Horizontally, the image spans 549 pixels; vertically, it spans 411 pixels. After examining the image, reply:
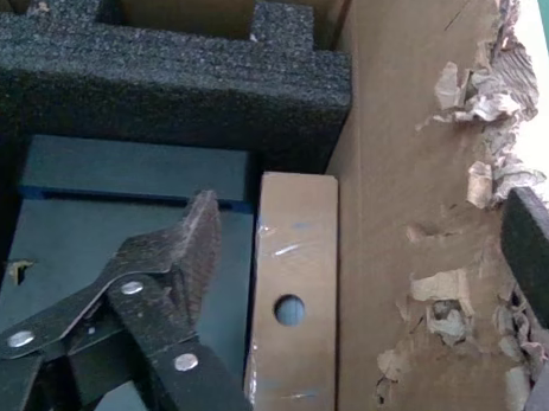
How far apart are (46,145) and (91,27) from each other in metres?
0.094

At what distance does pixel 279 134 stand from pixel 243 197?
2.05 inches

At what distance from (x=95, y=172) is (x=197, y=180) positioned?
0.229ft

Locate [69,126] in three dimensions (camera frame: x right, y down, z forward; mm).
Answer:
(-139, -55, 369)

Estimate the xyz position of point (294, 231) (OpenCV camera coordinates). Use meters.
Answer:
(0.014, 0.017, 0.335)

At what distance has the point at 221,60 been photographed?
33.3cm

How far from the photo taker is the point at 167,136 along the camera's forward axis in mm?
376

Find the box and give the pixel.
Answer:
(295, 313)

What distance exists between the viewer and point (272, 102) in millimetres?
331

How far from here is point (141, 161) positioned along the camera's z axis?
1.250 feet

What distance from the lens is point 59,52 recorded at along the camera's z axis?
1.059 ft

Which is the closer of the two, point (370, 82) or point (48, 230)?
point (370, 82)

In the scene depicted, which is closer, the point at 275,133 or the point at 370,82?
the point at 370,82

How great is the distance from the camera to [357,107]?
31.5 cm

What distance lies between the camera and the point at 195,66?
0.330m

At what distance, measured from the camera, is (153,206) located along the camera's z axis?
0.393 m

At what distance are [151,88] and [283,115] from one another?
0.085m
